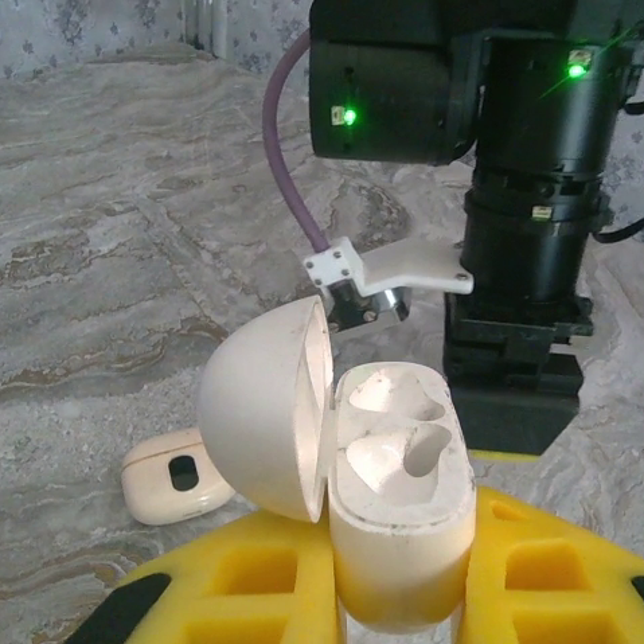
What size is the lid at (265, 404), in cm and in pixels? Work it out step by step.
Physical span ≈ 2.7 cm
Edge pixels: (264, 314), (267, 508)
Span in pixels = √((267 − 264)² + (508 − 314)²) = 194 px
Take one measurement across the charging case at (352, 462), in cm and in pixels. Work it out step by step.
Physical span ≈ 3.0 cm
Edge pixels: (294, 518), (442, 379)
Span in pixels = √((442 − 294)² + (518 − 379)²) = 203 px
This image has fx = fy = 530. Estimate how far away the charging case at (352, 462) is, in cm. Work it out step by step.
Depth = focal length × physical span ÷ span in pixels = 530 × 3.0 ÷ 203 = 7.8 cm
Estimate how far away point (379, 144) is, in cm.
19.6
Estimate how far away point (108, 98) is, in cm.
52.9
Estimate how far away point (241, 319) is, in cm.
36.8
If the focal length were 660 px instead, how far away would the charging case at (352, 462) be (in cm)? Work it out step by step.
Depth = focal length × physical span ÷ span in pixels = 660 × 3.0 ÷ 203 = 9.8 cm
